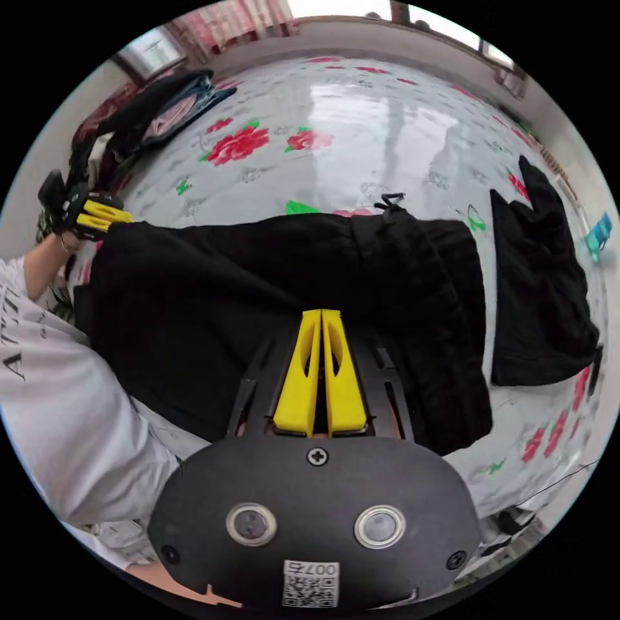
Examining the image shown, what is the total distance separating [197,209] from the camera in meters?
0.249

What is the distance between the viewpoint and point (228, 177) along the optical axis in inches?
9.75

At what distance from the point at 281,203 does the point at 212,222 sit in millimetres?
114

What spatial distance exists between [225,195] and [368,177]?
0.745 feet

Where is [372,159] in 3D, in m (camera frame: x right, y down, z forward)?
(0.097, -0.249, 0.216)

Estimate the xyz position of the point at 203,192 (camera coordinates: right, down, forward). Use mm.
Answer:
(-198, -226, 252)

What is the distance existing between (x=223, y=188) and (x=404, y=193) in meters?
0.290

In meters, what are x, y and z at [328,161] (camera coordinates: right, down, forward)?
(0.026, -0.244, 0.225)

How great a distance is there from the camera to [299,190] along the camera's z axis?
224 mm

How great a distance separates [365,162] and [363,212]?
4.18 inches

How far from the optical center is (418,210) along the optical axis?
0.196m

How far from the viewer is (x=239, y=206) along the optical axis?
0.235 m

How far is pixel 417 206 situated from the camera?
19.7 centimetres

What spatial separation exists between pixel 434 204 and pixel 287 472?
0.311 metres

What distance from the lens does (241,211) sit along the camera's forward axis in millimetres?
233

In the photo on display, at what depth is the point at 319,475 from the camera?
0.127ft

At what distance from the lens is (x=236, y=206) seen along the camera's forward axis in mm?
236

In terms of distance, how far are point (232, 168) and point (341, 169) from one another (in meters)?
0.200
